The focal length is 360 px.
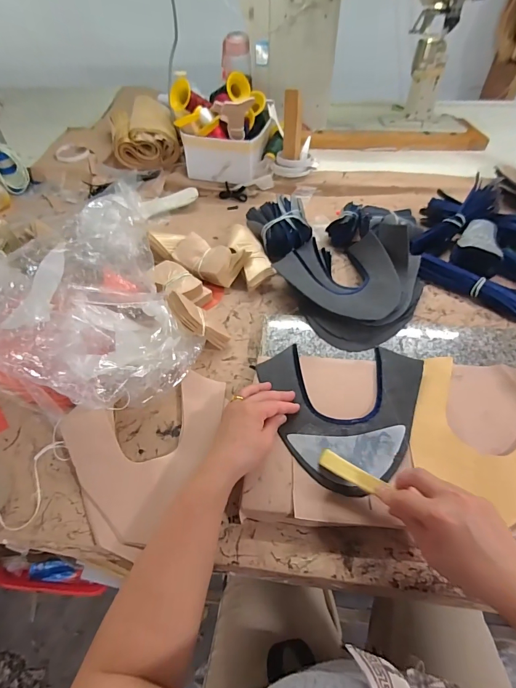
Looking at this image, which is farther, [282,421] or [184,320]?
[184,320]

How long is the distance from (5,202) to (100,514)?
0.76 meters

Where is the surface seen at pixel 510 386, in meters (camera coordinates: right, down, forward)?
(0.342, 0.057, 0.487)

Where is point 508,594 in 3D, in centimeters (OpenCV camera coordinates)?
(19.7, 19.7, 28.2)

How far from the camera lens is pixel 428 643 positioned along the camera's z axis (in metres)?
0.47

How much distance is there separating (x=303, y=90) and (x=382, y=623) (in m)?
1.10

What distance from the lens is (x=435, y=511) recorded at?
31.6 centimetres

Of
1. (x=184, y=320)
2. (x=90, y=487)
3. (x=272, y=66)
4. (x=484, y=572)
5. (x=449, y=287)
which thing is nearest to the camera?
(x=484, y=572)

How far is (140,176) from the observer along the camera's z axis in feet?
2.73

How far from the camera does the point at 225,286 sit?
0.64 metres

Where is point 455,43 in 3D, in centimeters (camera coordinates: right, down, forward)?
(106.2, -161.3, 192.7)

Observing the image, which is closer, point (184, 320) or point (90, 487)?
point (90, 487)

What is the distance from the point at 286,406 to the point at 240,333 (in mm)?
176

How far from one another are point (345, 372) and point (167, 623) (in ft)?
1.15

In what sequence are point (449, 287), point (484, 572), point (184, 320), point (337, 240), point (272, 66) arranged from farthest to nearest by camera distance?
point (272, 66), point (337, 240), point (449, 287), point (184, 320), point (484, 572)

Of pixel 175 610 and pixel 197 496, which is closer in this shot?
pixel 175 610

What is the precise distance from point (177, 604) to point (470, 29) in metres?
2.67

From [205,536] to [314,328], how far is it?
330 millimetres

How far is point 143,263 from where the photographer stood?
1.748 ft

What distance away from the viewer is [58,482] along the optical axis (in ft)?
1.46

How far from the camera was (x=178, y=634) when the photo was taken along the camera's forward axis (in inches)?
12.52

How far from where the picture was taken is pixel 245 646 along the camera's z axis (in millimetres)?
461

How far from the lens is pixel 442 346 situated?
0.54 metres
